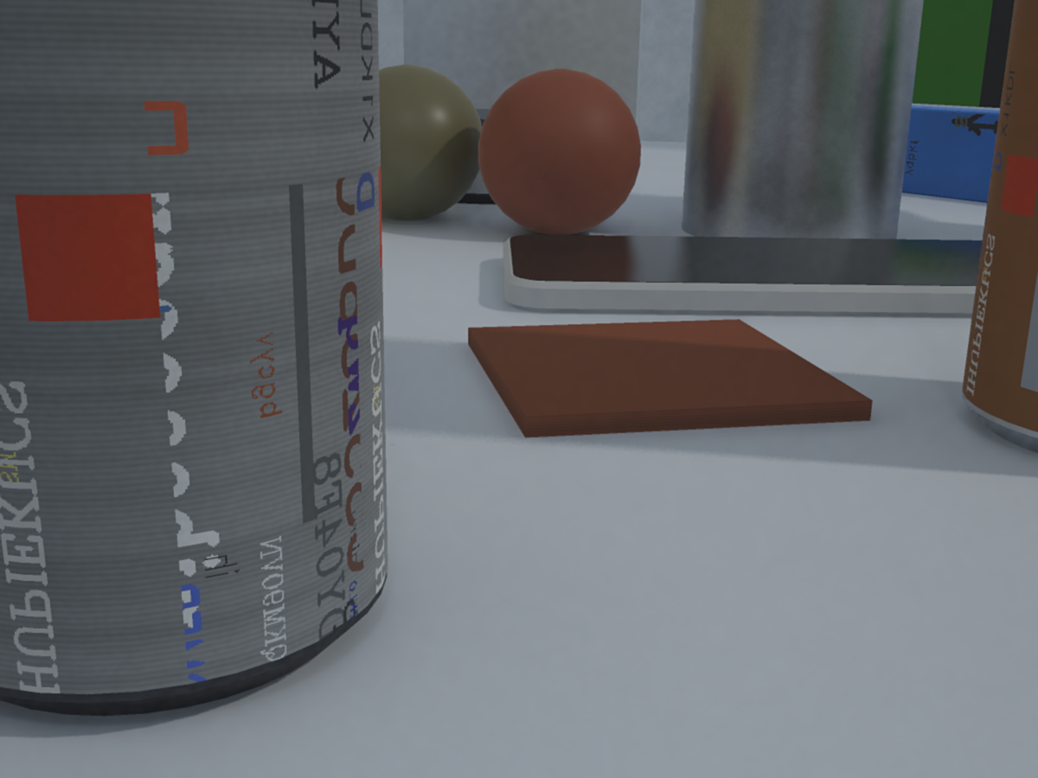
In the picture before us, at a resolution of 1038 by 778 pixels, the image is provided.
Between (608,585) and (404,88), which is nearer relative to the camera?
(608,585)

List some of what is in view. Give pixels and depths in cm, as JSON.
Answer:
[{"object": "mug", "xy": [799, 117], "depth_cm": 37.2}]

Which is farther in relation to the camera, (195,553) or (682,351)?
(682,351)

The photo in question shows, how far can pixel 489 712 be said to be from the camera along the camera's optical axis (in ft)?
0.38

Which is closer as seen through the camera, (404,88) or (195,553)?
(195,553)

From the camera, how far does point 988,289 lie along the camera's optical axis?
195mm

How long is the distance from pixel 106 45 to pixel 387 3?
365.9 cm

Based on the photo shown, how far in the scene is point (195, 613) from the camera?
4.24 inches

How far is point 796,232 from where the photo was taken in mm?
382

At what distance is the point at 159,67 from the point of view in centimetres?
9.3

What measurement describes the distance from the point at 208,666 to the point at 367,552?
2.1 centimetres

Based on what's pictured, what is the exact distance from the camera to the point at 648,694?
0.388 ft

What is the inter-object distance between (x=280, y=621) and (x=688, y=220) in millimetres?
322

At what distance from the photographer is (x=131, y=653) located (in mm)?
107

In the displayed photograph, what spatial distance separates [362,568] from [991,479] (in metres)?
0.11

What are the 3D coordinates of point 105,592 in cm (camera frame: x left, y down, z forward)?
(3.8, 1.9, 10.5)

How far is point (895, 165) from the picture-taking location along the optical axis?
38.9cm

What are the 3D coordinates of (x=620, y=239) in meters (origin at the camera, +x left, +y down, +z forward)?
(-0.031, -0.045, 0.346)
